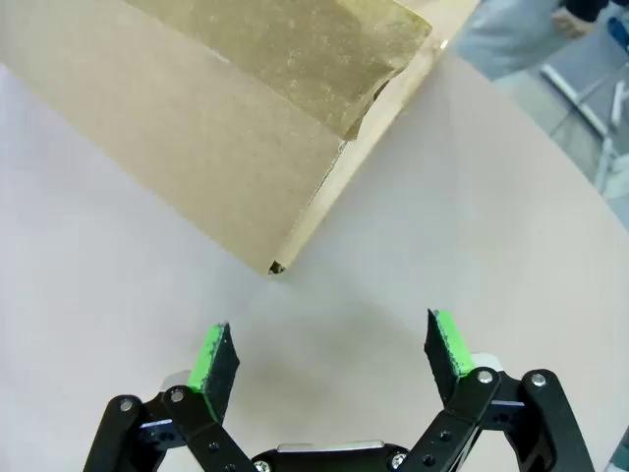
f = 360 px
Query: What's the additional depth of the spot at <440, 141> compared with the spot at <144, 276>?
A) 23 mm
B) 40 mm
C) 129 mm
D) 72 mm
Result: B
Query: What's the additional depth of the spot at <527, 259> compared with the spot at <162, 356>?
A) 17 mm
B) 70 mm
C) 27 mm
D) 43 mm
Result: D
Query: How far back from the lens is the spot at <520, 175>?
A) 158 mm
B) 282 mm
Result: B
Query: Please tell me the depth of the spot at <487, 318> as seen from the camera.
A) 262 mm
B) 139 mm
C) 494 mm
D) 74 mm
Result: A
